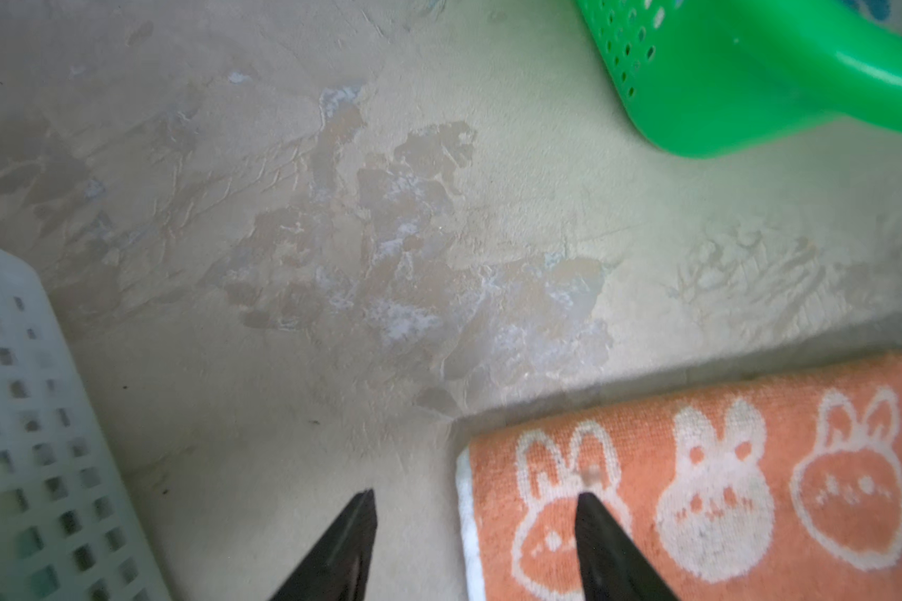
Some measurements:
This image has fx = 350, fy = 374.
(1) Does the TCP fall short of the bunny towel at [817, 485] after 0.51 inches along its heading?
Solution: Yep
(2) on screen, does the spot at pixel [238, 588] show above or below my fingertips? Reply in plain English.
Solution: In the picture, the spot at pixel [238, 588] is below the fingertips.
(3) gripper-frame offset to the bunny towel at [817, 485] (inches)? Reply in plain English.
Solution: The fingertips will meet the bunny towel at [817, 485] after a gripper-frame move of 5.6 inches to the right, 2.0 inches down and 1.2 inches forward.
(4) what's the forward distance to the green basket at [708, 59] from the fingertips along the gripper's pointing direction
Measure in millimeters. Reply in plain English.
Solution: Measured along the approach axis, the fingertips are short of the green basket at [708, 59] by 58 millimeters.
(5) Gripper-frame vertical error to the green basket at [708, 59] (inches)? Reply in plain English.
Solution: The gripper's vertical error to the green basket at [708, 59], expressed in its own frame, is 3.7 inches up.
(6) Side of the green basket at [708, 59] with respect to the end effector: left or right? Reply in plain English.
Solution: Aligning the TCP with the green basket at [708, 59] requires a shift to the right.
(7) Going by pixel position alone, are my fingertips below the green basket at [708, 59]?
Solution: Yep.
